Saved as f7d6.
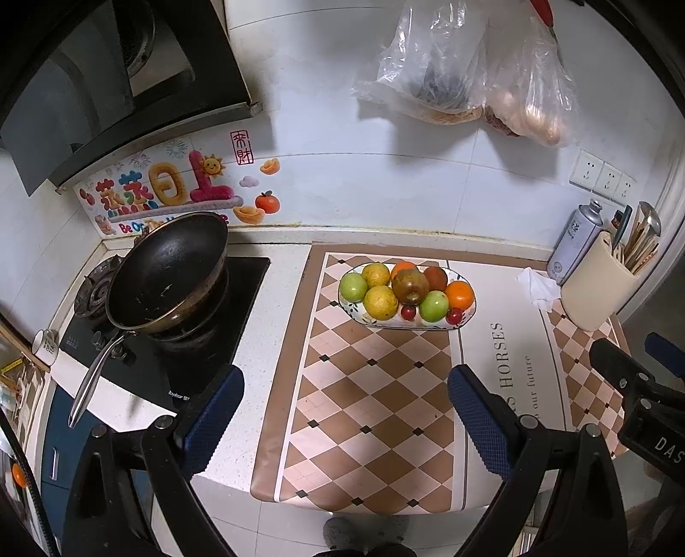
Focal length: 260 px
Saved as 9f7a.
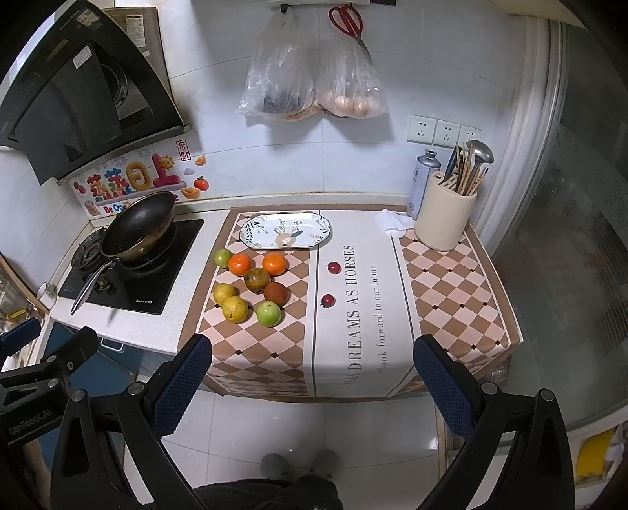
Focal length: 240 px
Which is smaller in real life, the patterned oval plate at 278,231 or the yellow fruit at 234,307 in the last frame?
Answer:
the yellow fruit
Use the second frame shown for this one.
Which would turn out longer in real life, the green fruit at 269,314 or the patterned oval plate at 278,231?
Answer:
the patterned oval plate
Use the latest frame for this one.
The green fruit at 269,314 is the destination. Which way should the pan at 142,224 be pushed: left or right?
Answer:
right
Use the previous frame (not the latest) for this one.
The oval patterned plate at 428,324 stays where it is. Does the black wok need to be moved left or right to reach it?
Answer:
right
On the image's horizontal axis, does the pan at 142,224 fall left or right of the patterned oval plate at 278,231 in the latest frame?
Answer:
left
